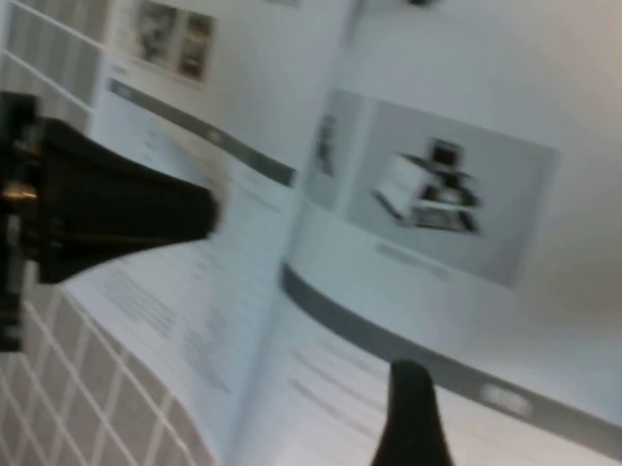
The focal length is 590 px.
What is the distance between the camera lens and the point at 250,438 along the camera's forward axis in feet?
0.832

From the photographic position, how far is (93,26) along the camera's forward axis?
0.365m

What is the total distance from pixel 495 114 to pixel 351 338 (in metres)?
0.091

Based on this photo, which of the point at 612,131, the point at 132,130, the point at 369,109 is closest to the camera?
the point at 612,131

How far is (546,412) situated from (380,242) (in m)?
0.075

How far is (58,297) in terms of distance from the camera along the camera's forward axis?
398 mm

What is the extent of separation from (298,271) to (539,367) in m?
0.101

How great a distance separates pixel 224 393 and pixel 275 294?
0.059m

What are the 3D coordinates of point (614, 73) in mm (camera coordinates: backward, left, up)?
(-149, -77, 43)

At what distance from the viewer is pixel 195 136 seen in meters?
0.288

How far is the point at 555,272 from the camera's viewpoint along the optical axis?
0.159 m

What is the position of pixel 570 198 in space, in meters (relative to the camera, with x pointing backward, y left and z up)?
(-0.157, -0.069, 0.013)

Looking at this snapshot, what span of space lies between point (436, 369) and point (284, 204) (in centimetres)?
9.4

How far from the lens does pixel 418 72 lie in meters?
0.191

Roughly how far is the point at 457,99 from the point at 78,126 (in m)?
0.277

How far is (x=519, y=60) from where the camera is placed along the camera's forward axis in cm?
16.8

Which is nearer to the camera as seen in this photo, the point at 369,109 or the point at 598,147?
the point at 598,147

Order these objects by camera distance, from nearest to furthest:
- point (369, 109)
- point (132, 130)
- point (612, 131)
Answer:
point (612, 131) → point (369, 109) → point (132, 130)

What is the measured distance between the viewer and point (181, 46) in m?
0.298

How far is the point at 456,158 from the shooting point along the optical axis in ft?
0.601

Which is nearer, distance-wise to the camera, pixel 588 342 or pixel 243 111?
pixel 588 342

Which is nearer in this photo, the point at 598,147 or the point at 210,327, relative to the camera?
the point at 598,147

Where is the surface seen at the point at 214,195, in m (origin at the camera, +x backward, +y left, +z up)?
(-0.276, 0.044, 0.024)
